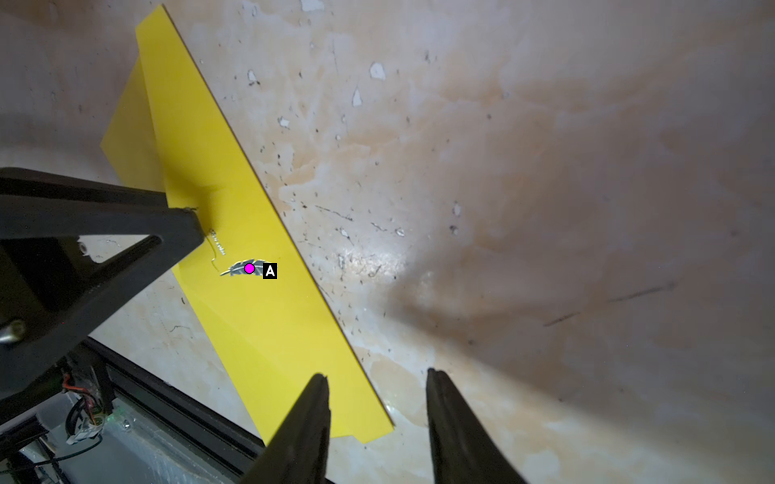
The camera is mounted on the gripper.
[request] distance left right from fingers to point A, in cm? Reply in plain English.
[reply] Estimate: 7.1 cm to the left.
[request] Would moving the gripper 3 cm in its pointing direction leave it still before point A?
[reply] Yes.
